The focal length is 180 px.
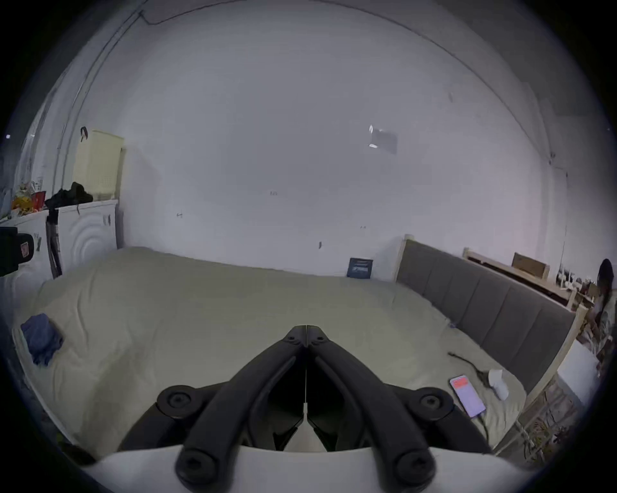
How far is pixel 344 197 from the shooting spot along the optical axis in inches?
44.33

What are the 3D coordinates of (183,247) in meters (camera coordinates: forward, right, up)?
(1.079, -0.865, -0.006)

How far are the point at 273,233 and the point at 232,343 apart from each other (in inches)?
30.26

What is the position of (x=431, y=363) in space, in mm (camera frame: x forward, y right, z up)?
(420, 396, -375)

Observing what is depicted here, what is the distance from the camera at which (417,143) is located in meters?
1.079

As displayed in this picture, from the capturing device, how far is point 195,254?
109.7 cm

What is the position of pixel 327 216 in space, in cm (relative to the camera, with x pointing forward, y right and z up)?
(114.0, 11.8, 19.6)

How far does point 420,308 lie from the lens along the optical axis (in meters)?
0.745

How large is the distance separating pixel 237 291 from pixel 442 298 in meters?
0.973

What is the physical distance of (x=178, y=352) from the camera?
350 millimetres

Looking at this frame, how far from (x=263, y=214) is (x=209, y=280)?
1.682ft

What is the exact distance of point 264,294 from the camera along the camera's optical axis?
2.554 feet

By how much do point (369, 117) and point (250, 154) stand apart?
0.845 meters

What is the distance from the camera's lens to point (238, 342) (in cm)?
45.9

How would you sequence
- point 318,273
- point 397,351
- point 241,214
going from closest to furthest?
1. point 397,351
2. point 241,214
3. point 318,273

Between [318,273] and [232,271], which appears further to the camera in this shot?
[318,273]

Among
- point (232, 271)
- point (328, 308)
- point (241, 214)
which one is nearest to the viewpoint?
point (328, 308)

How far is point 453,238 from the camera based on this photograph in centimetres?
128.4

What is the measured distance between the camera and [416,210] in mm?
1193

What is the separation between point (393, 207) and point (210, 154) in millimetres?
1277

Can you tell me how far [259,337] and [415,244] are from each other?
1031mm

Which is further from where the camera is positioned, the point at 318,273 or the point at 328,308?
the point at 318,273

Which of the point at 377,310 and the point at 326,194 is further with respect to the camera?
the point at 326,194
